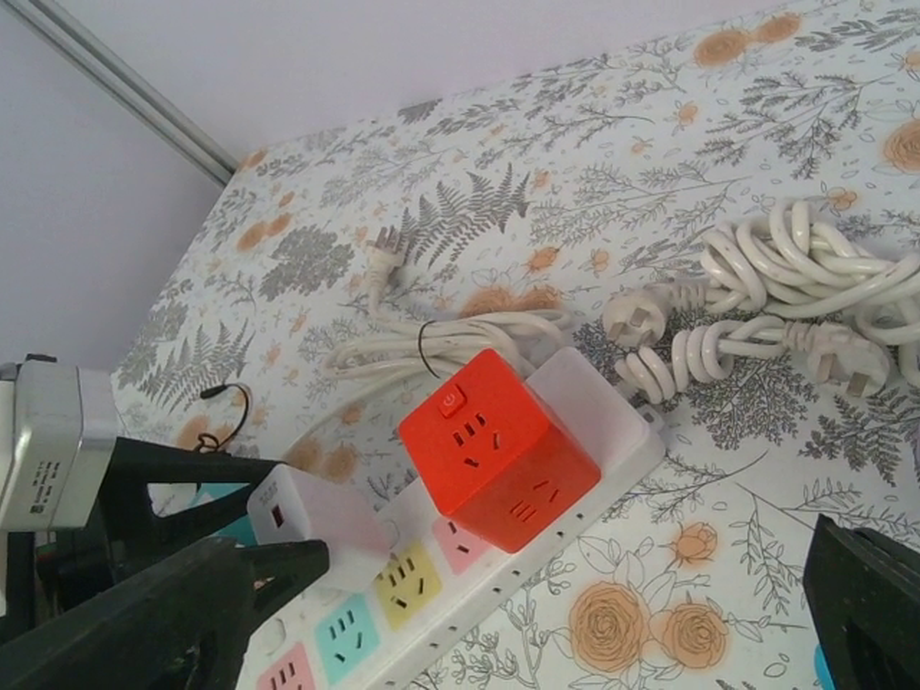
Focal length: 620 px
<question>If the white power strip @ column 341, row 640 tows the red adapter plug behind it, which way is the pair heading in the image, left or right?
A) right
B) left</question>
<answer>B</answer>
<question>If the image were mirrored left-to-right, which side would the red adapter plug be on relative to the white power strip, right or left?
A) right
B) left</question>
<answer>B</answer>
